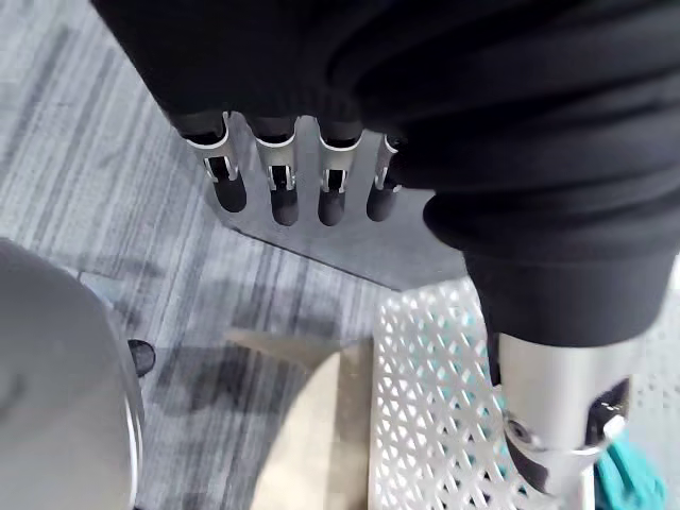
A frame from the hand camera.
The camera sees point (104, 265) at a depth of 480mm.
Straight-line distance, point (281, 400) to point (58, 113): 572mm.
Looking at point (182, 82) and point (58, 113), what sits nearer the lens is point (182, 82).
